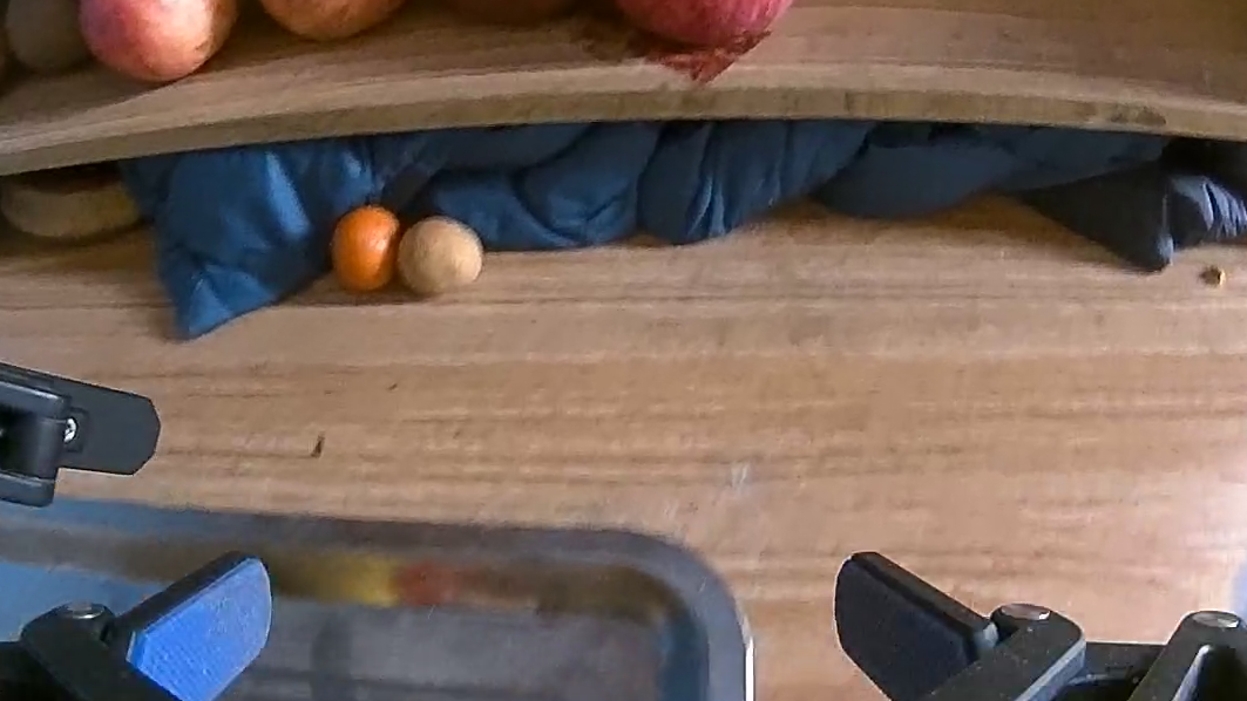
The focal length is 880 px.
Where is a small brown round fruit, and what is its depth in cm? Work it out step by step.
Position in the image: (440, 253)
Edges: (398, 257), (482, 257)
Size in pixels = 482 - 398 = 84 px
Actual size ≈ 2.9 cm
Distance from the camera = focal length · actual size / size in pixels = 880 · 2.9 / 84 = 30.4 cm
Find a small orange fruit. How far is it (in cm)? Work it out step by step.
Position in the image: (368, 232)
Edges: (357, 292), (370, 205)
Size in pixels = √((370 - 357)² + (292 - 205)²) = 88 px
Actual size ≈ 3.1 cm
Distance from the camera = focal length · actual size / size in pixels = 880 · 3.1 / 88 = 31.0 cm
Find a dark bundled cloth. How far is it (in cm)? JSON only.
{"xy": [245, 222], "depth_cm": 31.0}
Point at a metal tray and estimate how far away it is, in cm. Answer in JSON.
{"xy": [473, 660], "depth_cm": 21.6}
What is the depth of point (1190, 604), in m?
0.19
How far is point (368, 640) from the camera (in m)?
0.22
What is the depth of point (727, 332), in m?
0.28
